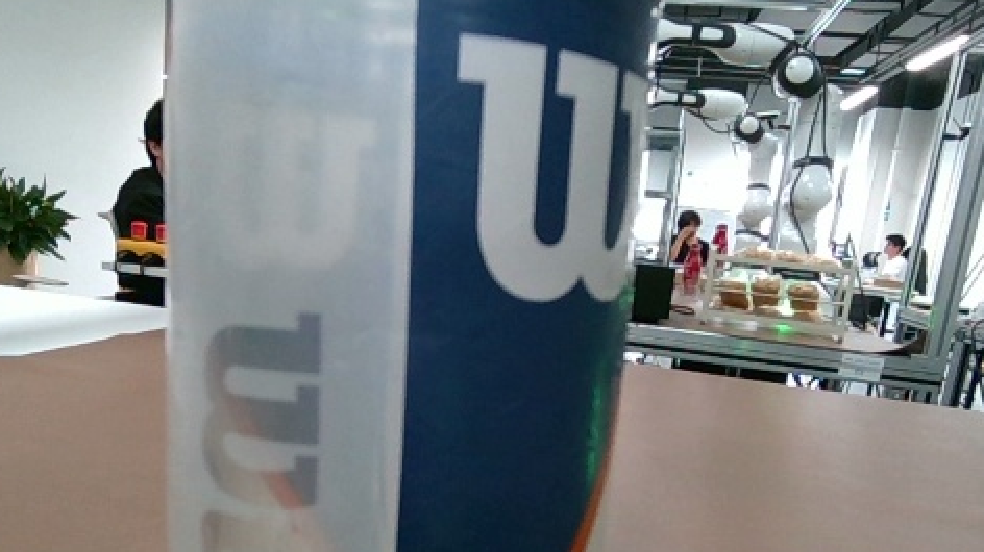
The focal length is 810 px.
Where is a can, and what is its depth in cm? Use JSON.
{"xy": [409, 55], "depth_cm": 8.2}
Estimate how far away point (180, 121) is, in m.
0.094
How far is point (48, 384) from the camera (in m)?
0.702
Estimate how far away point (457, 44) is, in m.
0.082
